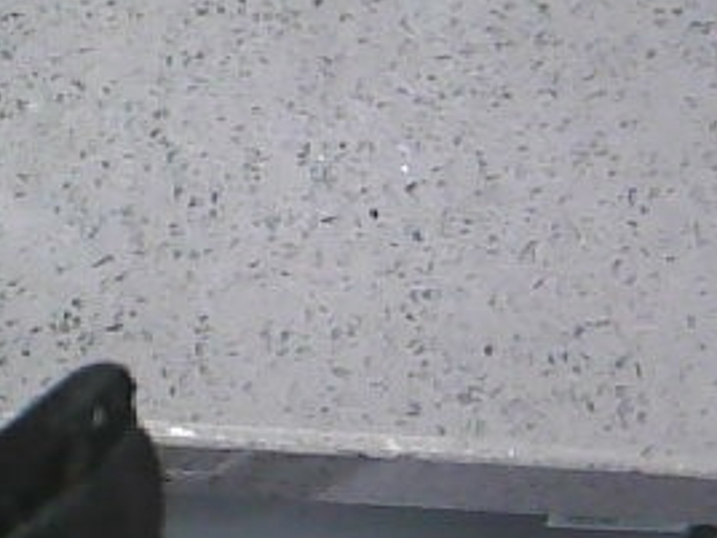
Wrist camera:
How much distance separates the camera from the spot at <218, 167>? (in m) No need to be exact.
0.28
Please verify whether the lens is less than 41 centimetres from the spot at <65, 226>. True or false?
true
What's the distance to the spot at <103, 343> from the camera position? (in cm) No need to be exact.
27
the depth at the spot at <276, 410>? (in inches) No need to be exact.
10
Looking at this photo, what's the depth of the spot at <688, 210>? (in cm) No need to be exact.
28
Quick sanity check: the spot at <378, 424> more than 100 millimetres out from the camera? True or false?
true
